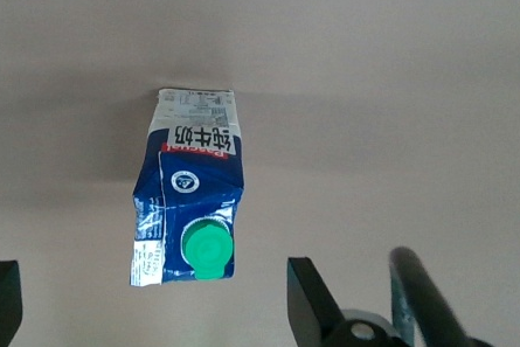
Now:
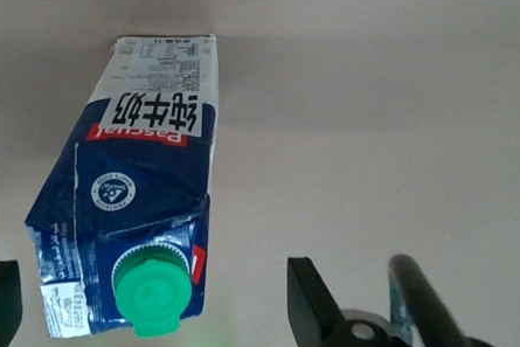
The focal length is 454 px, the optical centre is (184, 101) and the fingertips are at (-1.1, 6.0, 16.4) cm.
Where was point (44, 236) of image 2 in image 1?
[145, 205]
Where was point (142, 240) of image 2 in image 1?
[202, 214]
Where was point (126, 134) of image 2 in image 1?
[187, 150]
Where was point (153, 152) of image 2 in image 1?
[207, 160]
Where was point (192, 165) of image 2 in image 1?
[232, 170]
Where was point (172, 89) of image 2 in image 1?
[209, 125]
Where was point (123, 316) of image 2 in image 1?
[188, 264]
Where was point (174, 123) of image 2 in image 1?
[217, 145]
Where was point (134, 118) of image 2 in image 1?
[190, 141]
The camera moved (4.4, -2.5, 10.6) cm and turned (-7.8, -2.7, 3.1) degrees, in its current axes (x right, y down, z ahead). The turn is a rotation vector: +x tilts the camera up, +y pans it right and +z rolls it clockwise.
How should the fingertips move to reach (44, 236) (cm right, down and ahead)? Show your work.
Same point in image 1: (145, 205)
Lens distortion: small
Corrected for the turn = (145, 205) rotated by (7.8, 2.7, -3.1) degrees = (171, 143)
Disparity in x = 171 − 44 = 127 px
Pixels from centre = 171 − 184 = -13 px
Depth = (focal length × move right − pixels from centre × move ahead) / disparity = (454 × 4.4 − (-13) × 10.6) / 127 = (1997.6 − (-137.8)) / 127 = 2135.4 / 127 = 16.8 cm
Right of the camera = (x − centre x) × depth / focal length = (44 − 184) × 16.8 / 454 = -5.2 cm
Down from the camera = (y − centre y) × depth / focal length = (236 − 101) × 16.8 / 454 = 5.0 cm
Offset = (right, down, depth) − fingertips = (-5.2, 5.0, 16.8) − (-1.1, 6.0, 16.4) = (-4.1, -1.0, 0.4) cm
Would the fingertips close on that exact spot? maybe
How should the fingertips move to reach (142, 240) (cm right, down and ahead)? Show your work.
Same point in image 1: (202, 214)
Lens distortion: small
Corrected for the turn = (202, 214) rotated by (7.8, 2.7, -3.1) degrees = (227, 149)
Disparity in y = 149 − 240 = -91 px
Pixels from centre = 149 − 101 = 48 px
Depth = (focal length × move down − pixels from centre × move ahead) / disparity = (454 × (-2.5) − 48 × 10.6) / (-91) = (-1135 − 508.8) / (-91) = -1643.8 / (-91) = 18.1 cm
Right of the camera = (x − centre x) × depth / focal length = (142 − 184) × 18.1 / 454 = -1.7 cm
Down from the camera = (y − centre y) × depth / focal length = (240 − 101) × 18.1 / 454 = 5.5 cm
Offset = (right, down, depth) − fingertips = (-1.7, 5.5, 18.1) − (-1.1, 6.0, 16.4) = (-0.6, -0.5, 1.7) cm
Would the fingertips close on that exact spot? no
